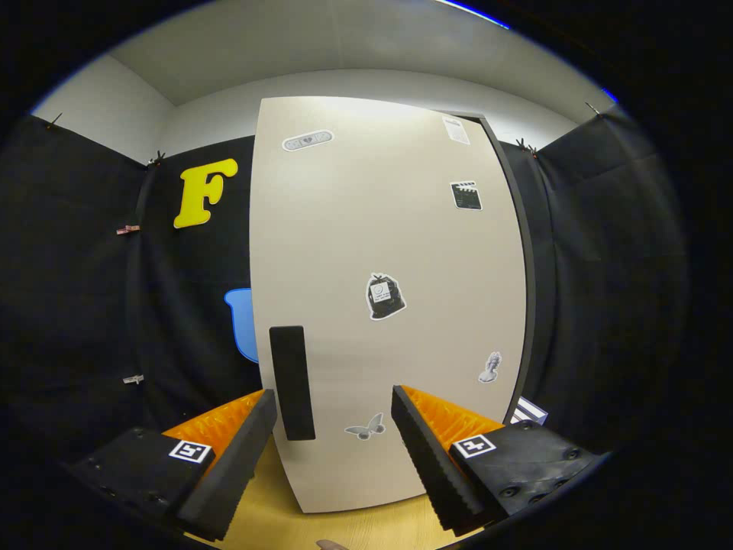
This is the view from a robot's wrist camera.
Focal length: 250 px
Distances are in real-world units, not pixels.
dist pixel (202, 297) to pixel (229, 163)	60.8 cm
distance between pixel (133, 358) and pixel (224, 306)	48.4 cm
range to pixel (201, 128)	84.0 cm
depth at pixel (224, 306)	73.4 cm
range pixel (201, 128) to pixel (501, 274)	140.5 cm
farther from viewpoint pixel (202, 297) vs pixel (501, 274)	pixel (202, 297)
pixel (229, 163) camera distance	78.6 cm
